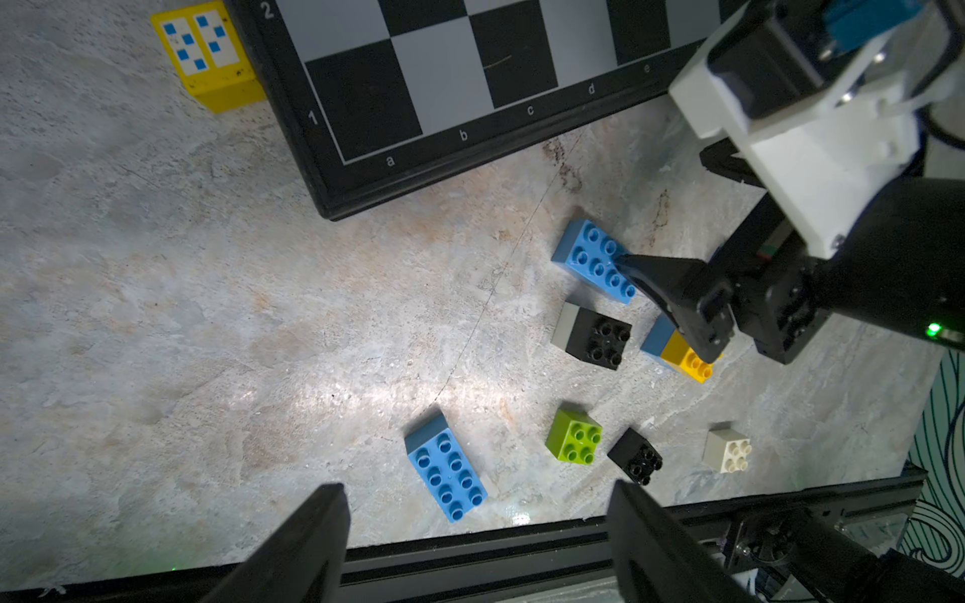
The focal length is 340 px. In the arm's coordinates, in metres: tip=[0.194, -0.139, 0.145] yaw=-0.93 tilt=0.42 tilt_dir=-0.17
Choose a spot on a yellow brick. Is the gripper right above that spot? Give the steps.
Yellow brick: pixel (678, 355)
Where the gripper would land: (411, 350)
Gap right in the picture ≈ 0.193 m
Gap up in the picture ≈ -0.013 m
Picture right, in the arm's axes = (cos(yaw), sin(yaw)) = (cos(-0.93), sin(-0.93)) = (0.598, -0.802)
Picture up, in the arm's axes = (-sin(yaw), cos(yaw)) = (0.802, 0.598)
Move = gap right × picture right + gap up × picture up = 0.193 × (0.598, -0.802) + (-0.013) × (0.802, 0.598) = (0.105, -0.163) m
Goal = tip + move = (0.194, -0.139) + (0.105, -0.163) = (0.299, -0.302) m
Length of the move = √(0.105² + (-0.163)²) = 0.194 m
Lined up (within 0.02 m)? 0.194 ≥ 0.02, so no
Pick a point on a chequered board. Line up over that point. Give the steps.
Chequered board: pixel (413, 68)
Where the gripper would land: (411, 350)
Gap right in the picture ≈ -0.001 m
Gap up in the picture ≈ 0.141 m
Picture right, in the arm's axes = (cos(yaw), sin(yaw)) = (cos(-0.93), sin(-0.93)) = (0.598, -0.802)
Picture up, in the arm's axes = (-sin(yaw), cos(yaw)) = (0.802, 0.598)
Move = gap right × picture right + gap up × picture up = -0.001 × (0.598, -0.802) + 0.141 × (0.802, 0.598) = (0.112, 0.085) m
Goal = tip + move = (0.194, -0.139) + (0.112, 0.085) = (0.306, -0.054) m
Length of the move = √(0.112² + 0.085²) = 0.141 m
Already lined up (within 0.02 m)? 0.141 ≥ 0.02, so no
